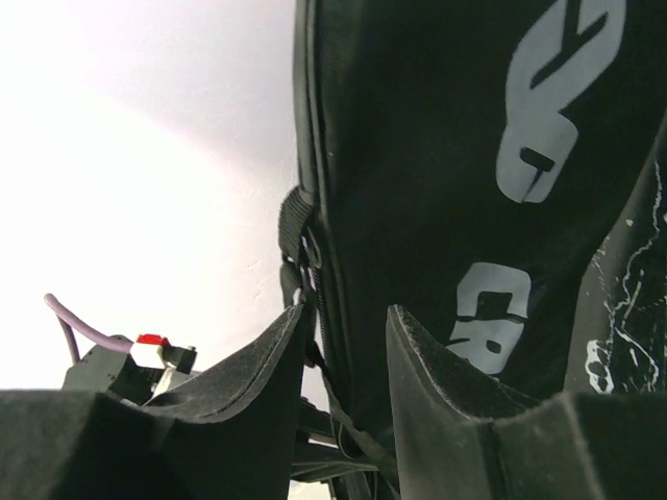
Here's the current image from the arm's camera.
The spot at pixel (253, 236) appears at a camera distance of 85.1 centimetres.
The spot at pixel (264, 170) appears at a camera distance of 84.4 centimetres.
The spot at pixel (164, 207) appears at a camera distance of 81.3 centimetres.
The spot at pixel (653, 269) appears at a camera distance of 27.0 centimetres.
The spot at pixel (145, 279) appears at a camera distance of 81.6 centimetres.
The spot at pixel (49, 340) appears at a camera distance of 79.1 centimetres.
